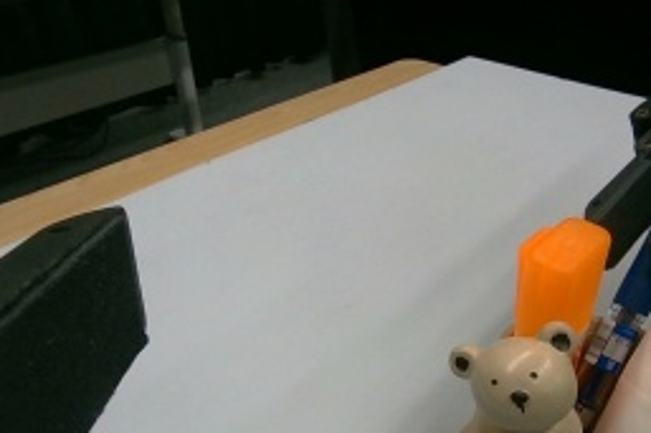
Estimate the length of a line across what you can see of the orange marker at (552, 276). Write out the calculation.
Actual span ~ 2.5 cm
Opposite edges: (520, 274), (598, 281)
Span in the image = sqrt((598 - 520)**2 + (281 - 274)**2) = 78 px
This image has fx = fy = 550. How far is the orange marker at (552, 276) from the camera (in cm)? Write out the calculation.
Distance from the camera = focal length * actual span / span in the image = 550 * 2.5 / 78 = 17.6 cm
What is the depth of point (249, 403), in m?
0.261
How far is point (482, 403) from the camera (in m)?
0.150
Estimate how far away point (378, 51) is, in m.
1.493
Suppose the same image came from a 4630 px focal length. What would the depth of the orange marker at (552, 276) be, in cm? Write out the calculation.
Distance from the camera = focal length * actual span / span in the image = 4630 * 2.5 / 78 = 148.4 cm
